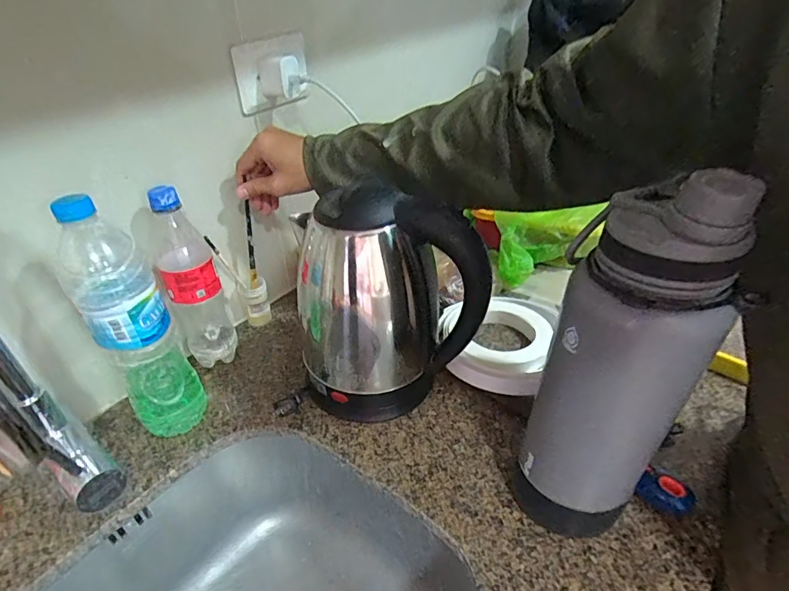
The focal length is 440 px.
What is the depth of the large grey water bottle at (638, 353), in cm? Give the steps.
Opposite edges: (727, 168), (532, 519)
Physical size ≈ 28.7 cm
Apparent size = √((727 - 532)² + (519 - 168)²) = 402 px
Depth = focal length × physical size / apparent size = 440 × 28.7 / 402 = 31.4 cm
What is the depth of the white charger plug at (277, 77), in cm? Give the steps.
Opposite edges: (257, 77), (302, 77)
Physical size ≈ 5.5 cm
Apparent size = 302 - 257 = 45 px
Depth = focal length × physical size / apparent size = 440 × 5.5 / 45 = 53.8 cm
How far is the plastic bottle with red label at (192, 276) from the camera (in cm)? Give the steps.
Opposite edges: (156, 185), (216, 364)
Physical size ≈ 23.6 cm
Apparent size = √((216 - 156)² + (364 - 185)²) = 189 px
Depth = focal length × physical size / apparent size = 440 × 23.6 / 189 = 54.9 cm
